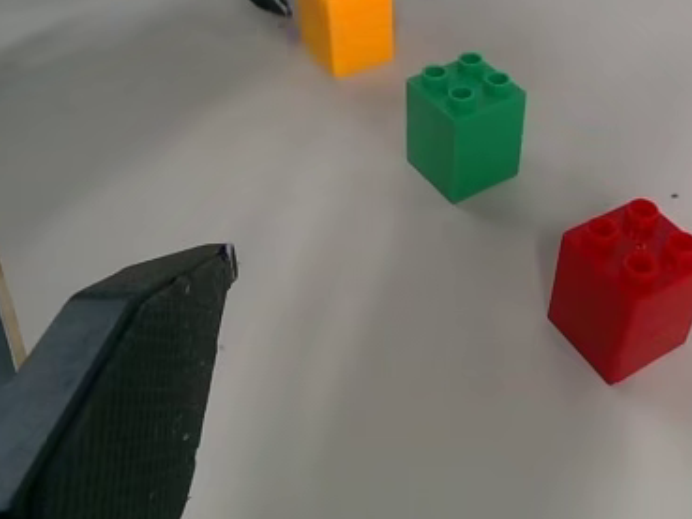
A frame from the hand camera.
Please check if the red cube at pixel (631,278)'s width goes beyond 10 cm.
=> No
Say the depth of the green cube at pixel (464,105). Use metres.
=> It's roughly 0.254 m from the lens.
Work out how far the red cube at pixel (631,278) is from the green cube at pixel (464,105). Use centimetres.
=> That's roughly 8.9 cm.
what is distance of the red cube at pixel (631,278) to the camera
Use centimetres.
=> Roughly 19.7 cm.
